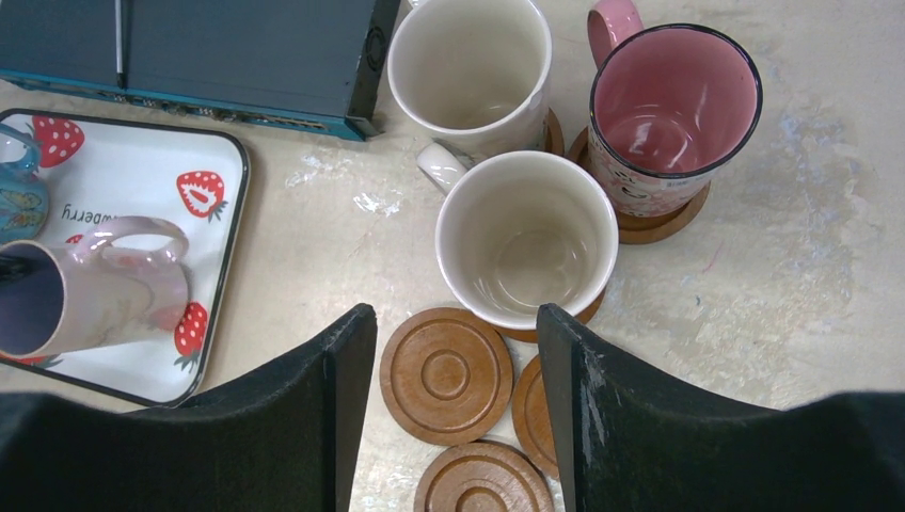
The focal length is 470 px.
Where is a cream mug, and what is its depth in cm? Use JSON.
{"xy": [526, 242], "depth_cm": 37.0}
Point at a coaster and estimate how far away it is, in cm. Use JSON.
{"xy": [447, 372], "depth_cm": 37.5}
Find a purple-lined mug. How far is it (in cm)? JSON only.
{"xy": [85, 290], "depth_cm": 35.0}
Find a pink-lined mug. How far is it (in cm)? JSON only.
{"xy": [677, 91], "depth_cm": 30.4}
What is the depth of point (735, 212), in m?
0.35
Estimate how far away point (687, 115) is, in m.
0.33
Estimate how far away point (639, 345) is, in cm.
35.4
